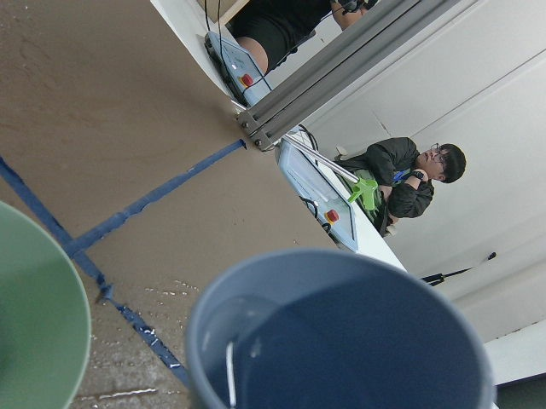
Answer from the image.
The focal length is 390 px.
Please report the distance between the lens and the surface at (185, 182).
Approx. 40.1 centimetres
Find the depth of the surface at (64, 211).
Approx. 26.8 centimetres
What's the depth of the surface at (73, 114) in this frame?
Approx. 32.6 centimetres
